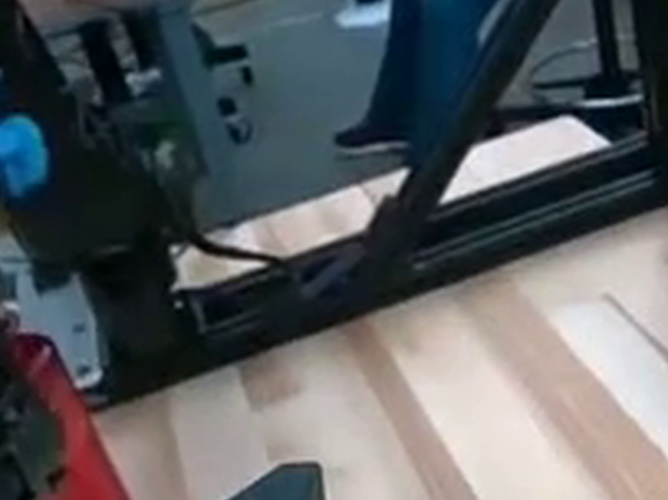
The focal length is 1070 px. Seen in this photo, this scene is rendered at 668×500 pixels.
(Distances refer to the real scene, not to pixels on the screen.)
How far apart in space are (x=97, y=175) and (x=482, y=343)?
231 mm

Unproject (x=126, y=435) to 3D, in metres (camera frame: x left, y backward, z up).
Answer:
(0.117, -0.623, -0.108)

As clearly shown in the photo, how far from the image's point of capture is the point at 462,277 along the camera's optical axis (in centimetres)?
68.1

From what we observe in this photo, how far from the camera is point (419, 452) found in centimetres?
54.2

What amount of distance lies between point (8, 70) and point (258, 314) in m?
0.23

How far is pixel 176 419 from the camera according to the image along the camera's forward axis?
2.059 feet

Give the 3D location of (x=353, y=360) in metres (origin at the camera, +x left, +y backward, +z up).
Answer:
(-0.013, -0.632, -0.066)

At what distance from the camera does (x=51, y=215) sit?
23.06 inches

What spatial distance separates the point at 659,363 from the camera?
55.4 cm

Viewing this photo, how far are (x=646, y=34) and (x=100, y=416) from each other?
1.329ft

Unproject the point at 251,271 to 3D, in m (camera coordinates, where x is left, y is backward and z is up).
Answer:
(0.051, -0.709, -0.015)

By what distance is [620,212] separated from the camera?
2.283ft

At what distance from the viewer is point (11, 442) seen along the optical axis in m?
0.27

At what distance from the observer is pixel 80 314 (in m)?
0.67

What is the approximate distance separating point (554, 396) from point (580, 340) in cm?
5.0

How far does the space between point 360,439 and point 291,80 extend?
2.94m

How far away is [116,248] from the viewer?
24.17 inches
